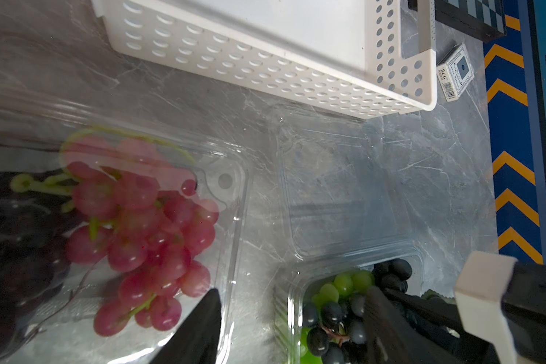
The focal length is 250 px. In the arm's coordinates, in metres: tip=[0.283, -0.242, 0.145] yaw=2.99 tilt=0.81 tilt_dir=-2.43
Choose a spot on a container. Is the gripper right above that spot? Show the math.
Container: pixel (14, 126)
Spot straight below the gripper: (206, 245)
Offset right in the picture ~ -0.114 m
Offset up in the picture ~ 0.076 m
Picture right, in the arm's axes = (cos(yaw), sin(yaw)) = (cos(2.99), sin(2.99)) = (-0.989, 0.151)
Picture up, in the arm's axes = (-sin(yaw), cos(yaw)) = (-0.151, -0.989)
Move = offset right * picture right + offset up * picture up = -0.114 * (-0.989, 0.151) + 0.076 * (-0.151, -0.989) = (0.101, -0.092) m
Target = tip + move = (0.283, -0.242) + (0.101, -0.092) = (0.384, -0.334) m
Distance to move = sqrt(0.101**2 + (-0.092)**2) = 0.137 m
Lined up (within 0.02 m)? 0.137 >= 0.02, so no
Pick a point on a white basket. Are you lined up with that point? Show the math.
White basket: pixel (277, 20)
Spot straight below the gripper: (206, 245)
Offset right in the picture ~ 0.061 m
Offset up in the picture ~ 0.203 m
Picture right, in the arm's axes = (cos(yaw), sin(yaw)) = (cos(2.99), sin(2.99)) = (-0.989, 0.151)
Picture up, in the arm's axes = (-sin(yaw), cos(yaw)) = (-0.151, -0.989)
Move = offset right * picture right + offset up * picture up = 0.061 * (-0.989, 0.151) + 0.203 * (-0.151, -0.989) = (-0.091, -0.192) m
Target = tip + move = (0.283, -0.242) + (-0.091, -0.192) = (0.192, -0.434) m
Distance to move = sqrt((-0.091)**2 + (-0.192)**2) = 0.212 m
Lined up (within 0.02 m)? 0.212 >= 0.02, so no
